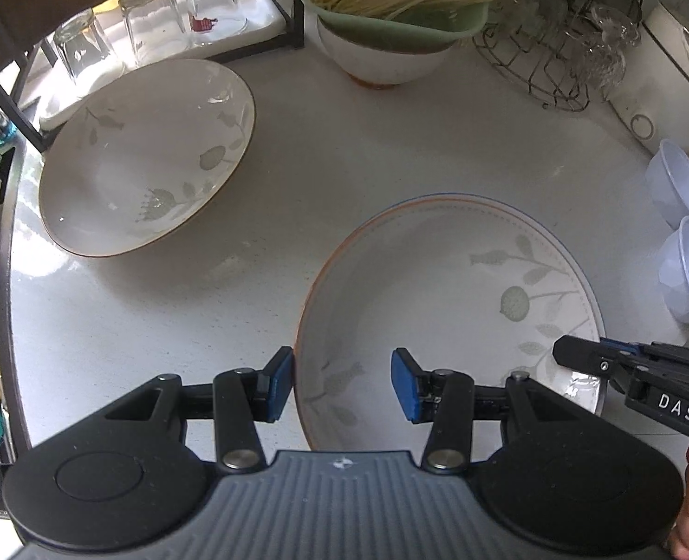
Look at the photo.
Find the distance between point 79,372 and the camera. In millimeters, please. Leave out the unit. 188
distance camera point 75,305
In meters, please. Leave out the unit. 0.201
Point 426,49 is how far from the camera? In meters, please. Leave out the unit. 0.208
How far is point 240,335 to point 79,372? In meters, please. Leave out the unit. 0.126
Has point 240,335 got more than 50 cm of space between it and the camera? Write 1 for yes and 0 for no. 0
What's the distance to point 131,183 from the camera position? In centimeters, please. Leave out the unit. 23.2
